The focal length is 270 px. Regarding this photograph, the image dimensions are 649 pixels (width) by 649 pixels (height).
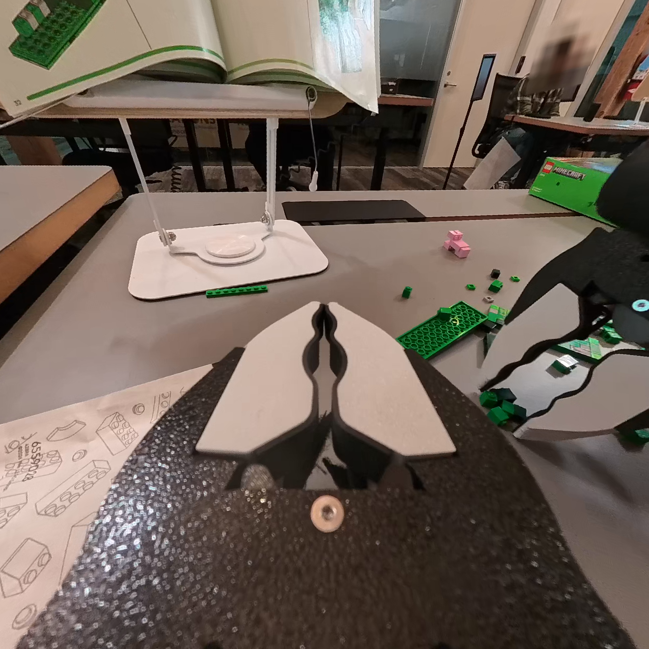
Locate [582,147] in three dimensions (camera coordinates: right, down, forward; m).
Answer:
(1.824, -1.249, 1.922)

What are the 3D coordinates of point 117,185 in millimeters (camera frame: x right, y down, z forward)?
(-357, -240, 470)

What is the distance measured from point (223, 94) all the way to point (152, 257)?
19.6 cm

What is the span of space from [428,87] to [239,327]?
4434 millimetres

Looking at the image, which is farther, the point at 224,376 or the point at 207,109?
the point at 207,109

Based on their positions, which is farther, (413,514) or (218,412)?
(218,412)

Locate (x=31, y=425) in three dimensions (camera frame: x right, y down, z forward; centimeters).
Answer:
(-18.4, 6.3, 17.1)

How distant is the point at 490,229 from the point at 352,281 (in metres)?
0.320

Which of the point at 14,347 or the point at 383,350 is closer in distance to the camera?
the point at 383,350

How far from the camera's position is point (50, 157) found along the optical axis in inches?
74.40

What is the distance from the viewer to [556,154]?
214.8cm

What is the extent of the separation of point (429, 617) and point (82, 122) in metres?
1.950

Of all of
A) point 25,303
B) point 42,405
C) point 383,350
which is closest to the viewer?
point 383,350

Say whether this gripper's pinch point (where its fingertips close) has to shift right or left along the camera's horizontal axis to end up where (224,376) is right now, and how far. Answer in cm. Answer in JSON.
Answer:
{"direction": "left", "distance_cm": 3.1}

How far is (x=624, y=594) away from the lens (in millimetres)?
133

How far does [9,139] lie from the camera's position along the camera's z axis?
184.9 cm

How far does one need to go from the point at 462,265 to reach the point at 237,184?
122.44 inches

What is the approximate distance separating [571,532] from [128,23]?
0.400 m

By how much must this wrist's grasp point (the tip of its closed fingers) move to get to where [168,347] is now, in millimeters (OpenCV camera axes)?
(-134, 29, 91)

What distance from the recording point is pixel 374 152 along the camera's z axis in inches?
145.11

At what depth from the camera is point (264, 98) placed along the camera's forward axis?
0.251 meters

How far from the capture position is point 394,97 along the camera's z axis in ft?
4.592

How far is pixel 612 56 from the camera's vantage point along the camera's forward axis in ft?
11.381

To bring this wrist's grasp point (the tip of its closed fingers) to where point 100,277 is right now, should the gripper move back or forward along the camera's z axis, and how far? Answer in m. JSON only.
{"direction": "forward", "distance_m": 0.160}

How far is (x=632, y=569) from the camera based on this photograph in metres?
0.140

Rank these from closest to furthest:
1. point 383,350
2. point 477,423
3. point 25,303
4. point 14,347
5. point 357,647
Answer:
point 357,647 → point 477,423 → point 383,350 → point 14,347 → point 25,303

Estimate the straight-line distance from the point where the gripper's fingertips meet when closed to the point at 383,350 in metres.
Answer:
0.056
